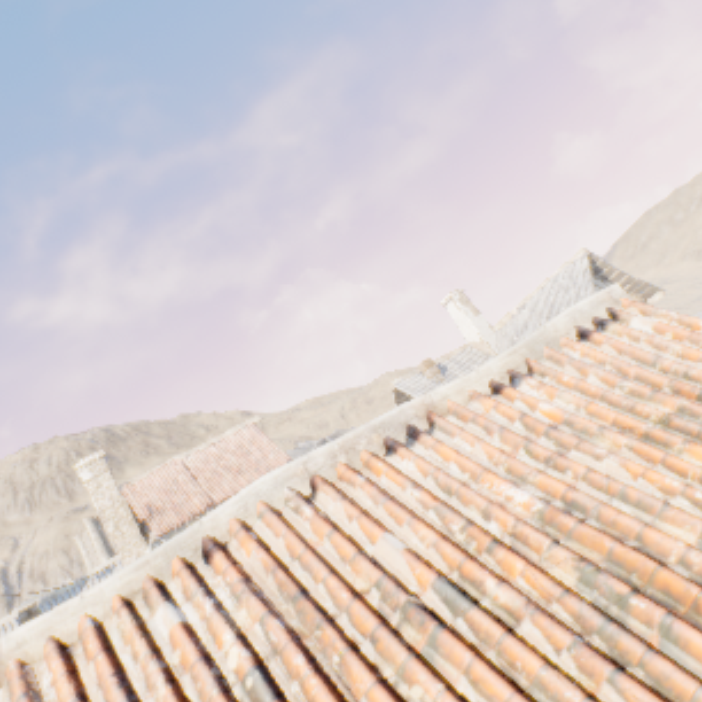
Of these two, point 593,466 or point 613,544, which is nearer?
point 613,544

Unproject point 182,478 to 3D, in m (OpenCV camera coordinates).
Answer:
(-7.79, 5.62, 33.94)

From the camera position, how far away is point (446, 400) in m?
5.18

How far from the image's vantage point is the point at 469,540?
4.07 meters

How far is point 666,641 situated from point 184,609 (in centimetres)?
229

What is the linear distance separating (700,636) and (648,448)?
4.16 feet

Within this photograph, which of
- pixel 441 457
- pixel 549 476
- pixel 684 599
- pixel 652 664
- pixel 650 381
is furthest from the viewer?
pixel 650 381

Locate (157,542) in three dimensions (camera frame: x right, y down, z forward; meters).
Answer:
(-8.21, 7.81, 31.42)

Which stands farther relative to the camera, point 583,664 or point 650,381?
point 650,381

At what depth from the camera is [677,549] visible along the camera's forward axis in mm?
3772

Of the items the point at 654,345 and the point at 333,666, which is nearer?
the point at 333,666

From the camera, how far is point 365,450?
4833mm

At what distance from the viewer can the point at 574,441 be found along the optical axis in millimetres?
4569

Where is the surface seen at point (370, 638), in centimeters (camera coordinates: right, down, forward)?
(7, 132, 364)

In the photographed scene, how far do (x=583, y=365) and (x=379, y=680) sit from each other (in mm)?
2723

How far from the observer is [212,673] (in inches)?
140

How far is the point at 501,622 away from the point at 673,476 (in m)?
1.39

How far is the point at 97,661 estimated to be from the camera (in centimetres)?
374

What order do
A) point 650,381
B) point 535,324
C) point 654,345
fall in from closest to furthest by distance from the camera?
point 650,381, point 654,345, point 535,324

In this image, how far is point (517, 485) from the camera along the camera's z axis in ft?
14.4

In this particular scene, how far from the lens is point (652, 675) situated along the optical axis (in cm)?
328

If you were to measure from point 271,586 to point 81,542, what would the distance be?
75.6m

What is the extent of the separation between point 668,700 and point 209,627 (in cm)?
206
